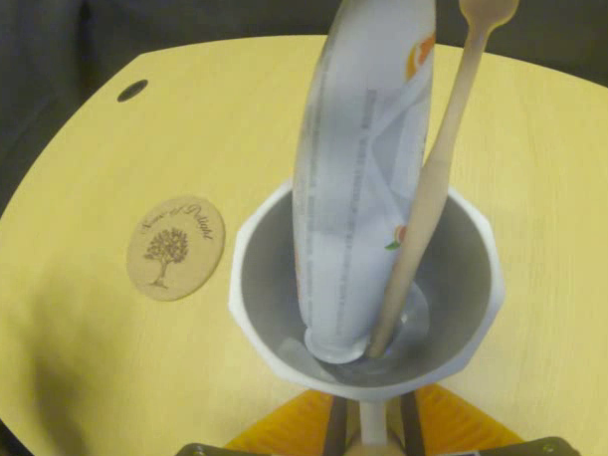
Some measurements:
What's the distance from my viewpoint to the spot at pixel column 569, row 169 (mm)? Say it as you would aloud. Two hundred four millimetres.
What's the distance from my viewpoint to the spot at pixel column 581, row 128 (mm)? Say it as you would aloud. Two hundred twenty-two millimetres.
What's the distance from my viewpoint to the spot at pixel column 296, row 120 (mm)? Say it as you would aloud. Two hundred ninety millimetres.
